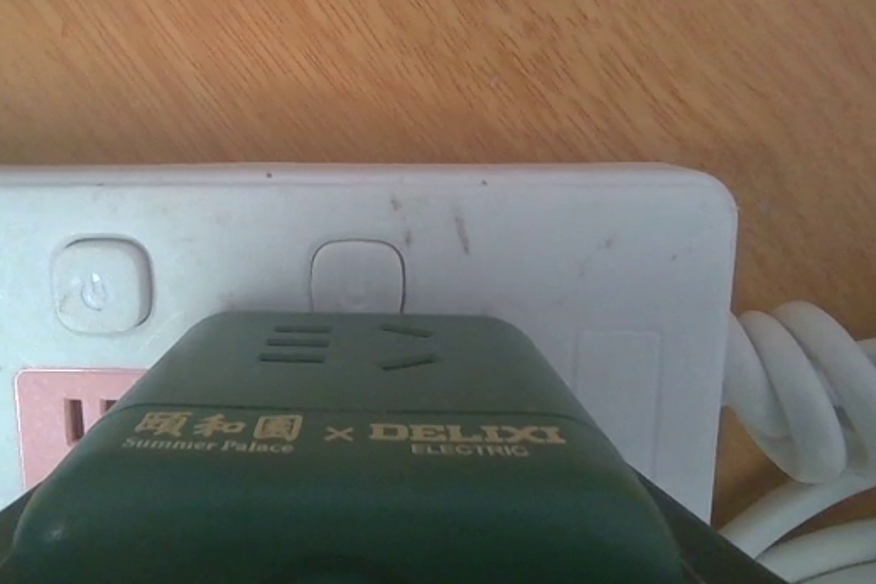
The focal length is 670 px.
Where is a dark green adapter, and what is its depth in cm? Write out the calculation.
Position in the image: (313, 480)
Endpoints: (48, 480), (637, 480)
Span in the image = 637 − 48 = 589 px
Physical span ≈ 5.0 cm
Distance from the camera = focal length × physical span / span in the image = 670 × 5.0 / 589 = 5.7 cm
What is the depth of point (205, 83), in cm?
12.5
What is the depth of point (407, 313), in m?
0.104
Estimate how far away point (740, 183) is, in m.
0.124
